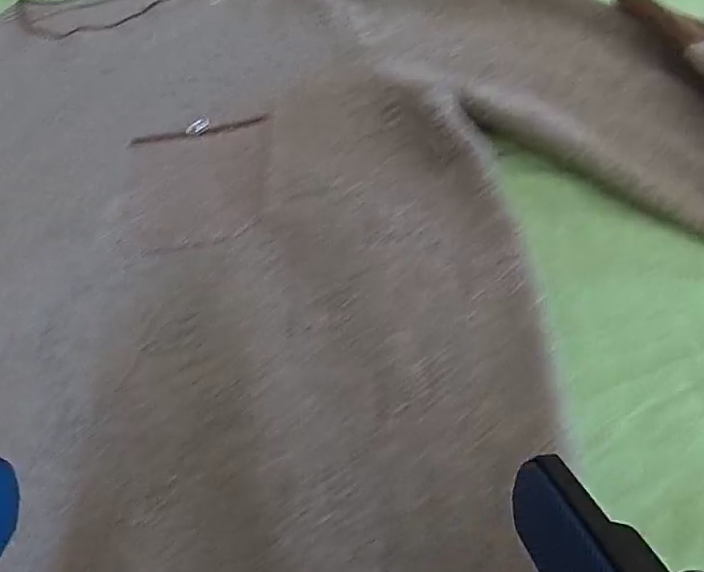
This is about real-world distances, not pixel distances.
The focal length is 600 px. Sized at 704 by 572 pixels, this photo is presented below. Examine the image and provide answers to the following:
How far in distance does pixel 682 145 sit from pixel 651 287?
9.2 centimetres

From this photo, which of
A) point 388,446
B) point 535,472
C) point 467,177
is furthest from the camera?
point 467,177

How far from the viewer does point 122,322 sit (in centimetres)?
23.7

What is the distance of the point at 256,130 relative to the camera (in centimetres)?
29.5

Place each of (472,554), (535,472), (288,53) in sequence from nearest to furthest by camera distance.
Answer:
(535,472)
(472,554)
(288,53)

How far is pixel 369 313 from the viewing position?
210 millimetres

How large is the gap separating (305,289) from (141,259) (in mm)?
85

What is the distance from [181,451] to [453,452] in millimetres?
94

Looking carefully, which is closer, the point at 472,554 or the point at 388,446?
the point at 472,554

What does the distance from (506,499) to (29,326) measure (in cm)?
20.7

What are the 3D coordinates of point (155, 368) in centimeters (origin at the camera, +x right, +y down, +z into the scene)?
(-7.6, 3.3, 22.1)

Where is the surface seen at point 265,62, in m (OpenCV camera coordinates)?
(-0.048, -0.132, 0.328)

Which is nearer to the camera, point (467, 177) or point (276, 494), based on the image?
point (276, 494)

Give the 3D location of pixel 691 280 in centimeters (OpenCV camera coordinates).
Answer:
(13.1, -0.2, 19.9)

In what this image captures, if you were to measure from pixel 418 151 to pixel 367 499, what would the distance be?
15.0cm

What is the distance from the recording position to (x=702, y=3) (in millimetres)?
341

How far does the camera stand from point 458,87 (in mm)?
278

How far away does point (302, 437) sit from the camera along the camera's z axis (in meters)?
0.188

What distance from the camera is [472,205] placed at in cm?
22.4

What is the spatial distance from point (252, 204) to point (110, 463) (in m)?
0.130

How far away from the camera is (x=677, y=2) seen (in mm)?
343

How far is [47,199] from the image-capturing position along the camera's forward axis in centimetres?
28.4

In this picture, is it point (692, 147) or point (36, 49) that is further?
point (36, 49)
